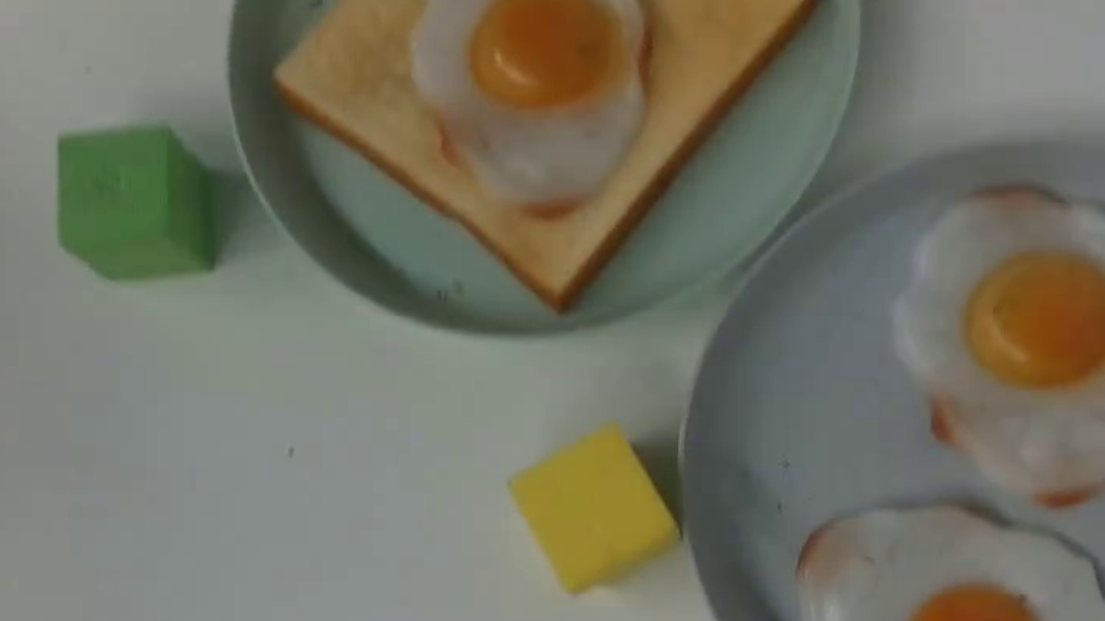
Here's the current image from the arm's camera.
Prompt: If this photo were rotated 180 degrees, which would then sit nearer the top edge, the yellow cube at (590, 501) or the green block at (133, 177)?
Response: the yellow cube

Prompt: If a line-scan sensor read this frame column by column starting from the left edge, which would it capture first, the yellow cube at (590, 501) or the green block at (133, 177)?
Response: the green block

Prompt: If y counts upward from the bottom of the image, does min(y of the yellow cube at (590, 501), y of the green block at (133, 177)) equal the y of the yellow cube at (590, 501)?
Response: yes

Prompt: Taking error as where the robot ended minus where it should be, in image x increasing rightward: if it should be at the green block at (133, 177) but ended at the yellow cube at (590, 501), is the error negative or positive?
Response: positive

